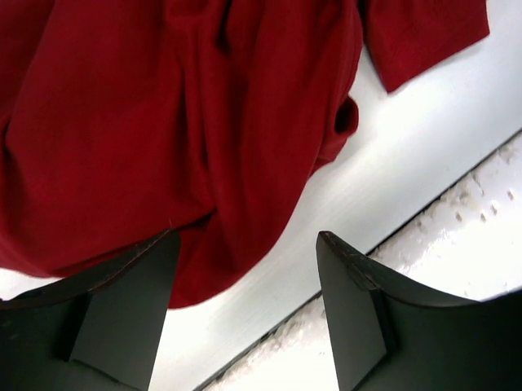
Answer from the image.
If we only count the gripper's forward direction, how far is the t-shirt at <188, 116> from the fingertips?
6.0 cm
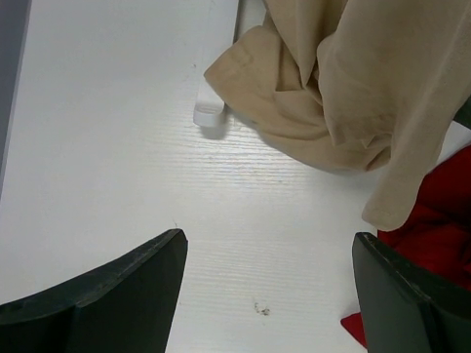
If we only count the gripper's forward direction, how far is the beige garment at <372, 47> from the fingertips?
9.0 cm
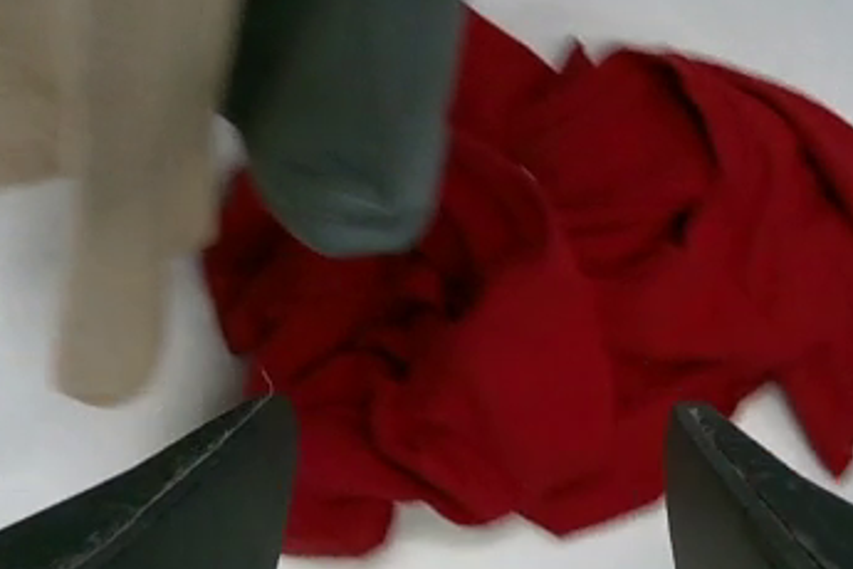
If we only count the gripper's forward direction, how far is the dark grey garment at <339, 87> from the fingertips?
8.3 cm
